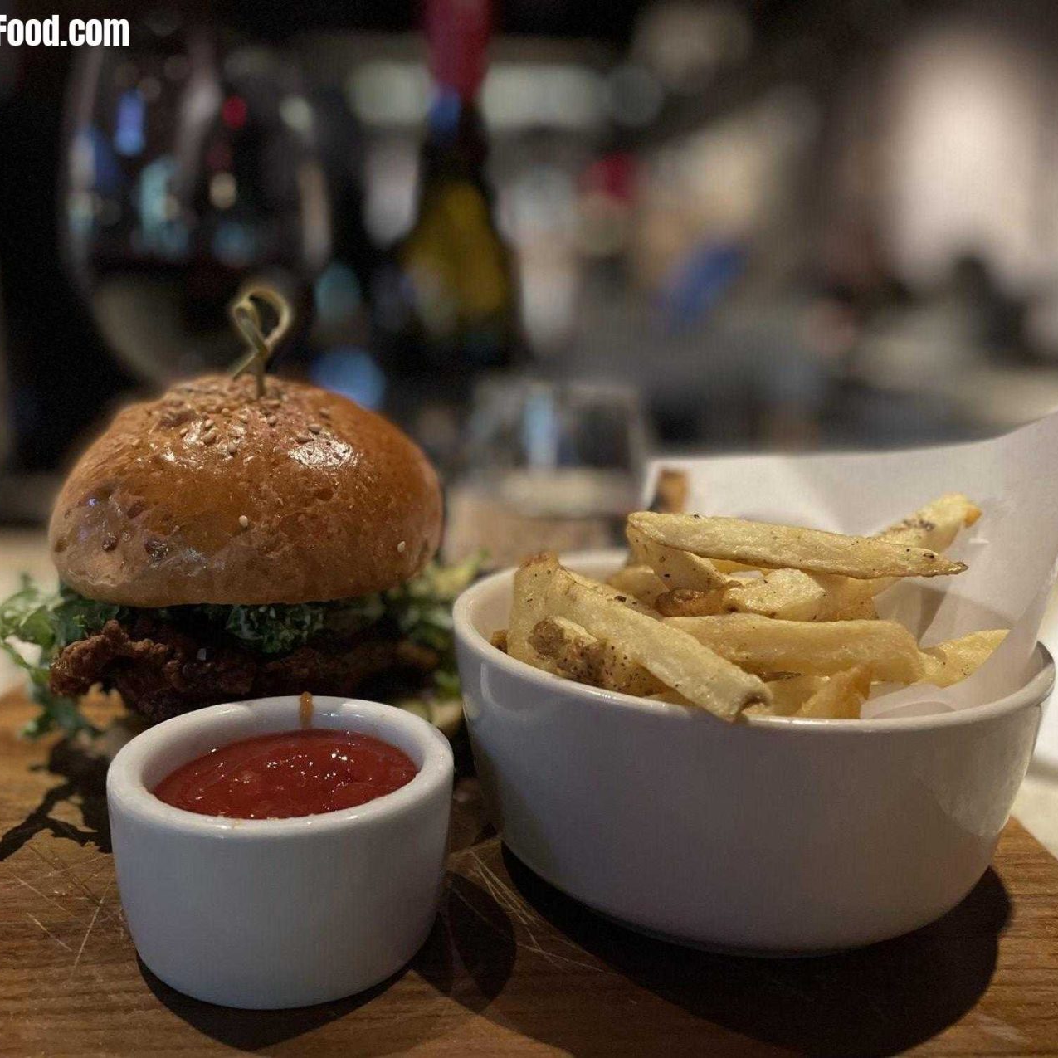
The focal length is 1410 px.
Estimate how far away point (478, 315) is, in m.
0.621
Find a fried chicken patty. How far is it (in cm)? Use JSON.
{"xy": [223, 665], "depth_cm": 37.9}
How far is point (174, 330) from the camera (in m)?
0.512
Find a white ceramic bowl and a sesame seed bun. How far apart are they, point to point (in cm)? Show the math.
White ceramic bowl: at (738, 800), depth ~ 29.4 cm
Sesame seed bun: at (246, 499), depth ~ 35.9 cm
Difference across the image ~ 12.9 cm
Depth difference = 35.9 - 29.4 = 6.5 cm
Distance = sqrt(difference across the image**2 + depth difference**2) = sqrt(12.9**2 + 6.5**2) = 14.4 cm
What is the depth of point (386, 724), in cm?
33.8
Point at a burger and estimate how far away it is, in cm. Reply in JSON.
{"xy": [237, 562], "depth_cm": 35.6}
